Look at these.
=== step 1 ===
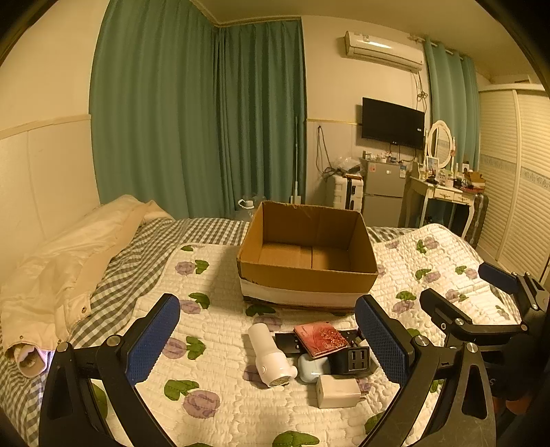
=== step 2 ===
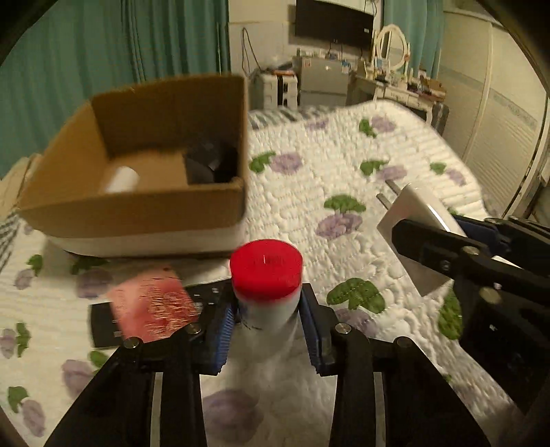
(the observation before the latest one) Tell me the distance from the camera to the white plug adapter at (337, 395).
About 19.3 centimeters.
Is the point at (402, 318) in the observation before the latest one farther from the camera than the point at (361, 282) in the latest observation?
Yes.
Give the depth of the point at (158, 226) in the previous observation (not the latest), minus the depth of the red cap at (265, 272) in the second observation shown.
54.5 centimeters.
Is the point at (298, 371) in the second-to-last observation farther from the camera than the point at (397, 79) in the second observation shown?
No.
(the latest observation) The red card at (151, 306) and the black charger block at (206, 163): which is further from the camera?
The black charger block.
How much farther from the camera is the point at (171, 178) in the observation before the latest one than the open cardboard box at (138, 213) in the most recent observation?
122.5 centimeters.
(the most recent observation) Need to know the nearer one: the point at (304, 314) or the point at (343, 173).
The point at (304, 314).
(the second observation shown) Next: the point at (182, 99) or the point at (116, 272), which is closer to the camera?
The point at (116, 272).
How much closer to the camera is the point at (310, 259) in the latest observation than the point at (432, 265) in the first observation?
19.9 centimeters.
